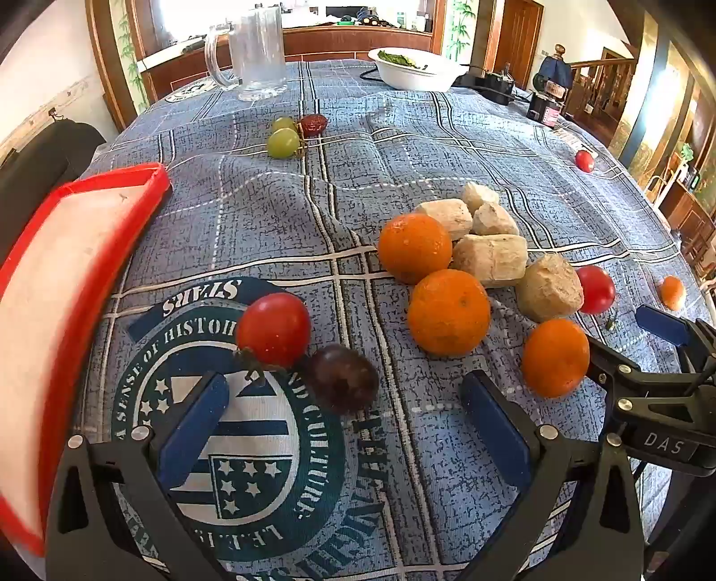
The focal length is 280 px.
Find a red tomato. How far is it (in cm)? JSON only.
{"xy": [274, 329], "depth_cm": 9.8}
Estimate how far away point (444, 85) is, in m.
0.300
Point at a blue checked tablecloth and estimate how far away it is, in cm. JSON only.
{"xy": [278, 215], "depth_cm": 16.0}
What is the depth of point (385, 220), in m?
0.159
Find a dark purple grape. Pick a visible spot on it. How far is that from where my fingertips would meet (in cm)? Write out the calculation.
Where the fingertips would meet: at (343, 365), depth ≈ 13.1 cm
Dark purple grape: at (343, 378), depth ≈ 9.4 cm
Ahead = object depth - fingertip depth = 9.4 - 13.1 = -3.7 cm
Right of the fingertips ≈ 0.0 cm
Down from the fingertips ≈ -0.5 cm
Distance = sqrt(ahead^2 + right^2 + down^2) = sqrt((-3.7)^2 + 0.0^2 + (-0.5)^2) = 3.7 cm
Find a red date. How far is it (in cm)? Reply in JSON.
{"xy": [313, 124], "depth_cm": 22.0}
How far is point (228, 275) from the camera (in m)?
0.139
